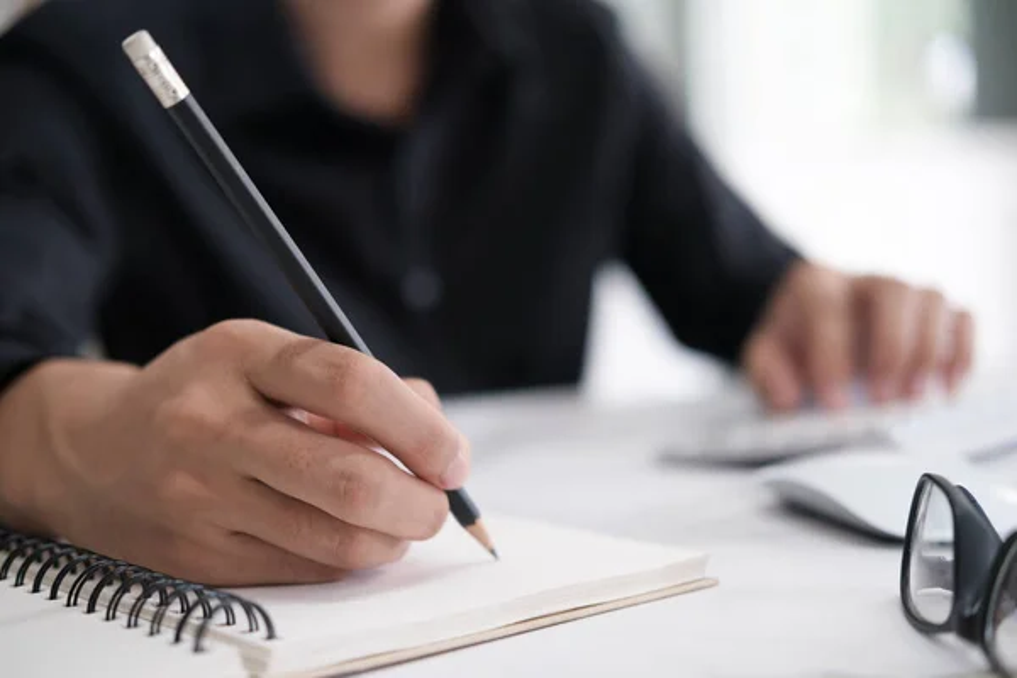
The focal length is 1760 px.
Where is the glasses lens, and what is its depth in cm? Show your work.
Position in the image: (933, 558)
Opposite edges: (931, 622), (933, 483)
Apparent span = √((933 − 931)² + (622 − 483)²) = 139 px
Real span ≈ 3.8 cm
Depth = focal length × real span ÷ apparent span = 1760 × 3.8 ÷ 139 = 48.1 cm
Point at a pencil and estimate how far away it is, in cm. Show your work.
Position in the image: (261, 224)
Opposite edges: (134, 36), (495, 555)
Apparent span = √((495 − 134)² + (555 − 36)²) = 632 px
Real span ≈ 18.0 cm
Depth = focal length × real span ÷ apparent span = 1760 × 18.0 ÷ 632 = 50.1 cm
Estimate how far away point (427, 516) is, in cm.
50.1
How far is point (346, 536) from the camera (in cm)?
49.8
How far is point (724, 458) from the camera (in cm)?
73.1
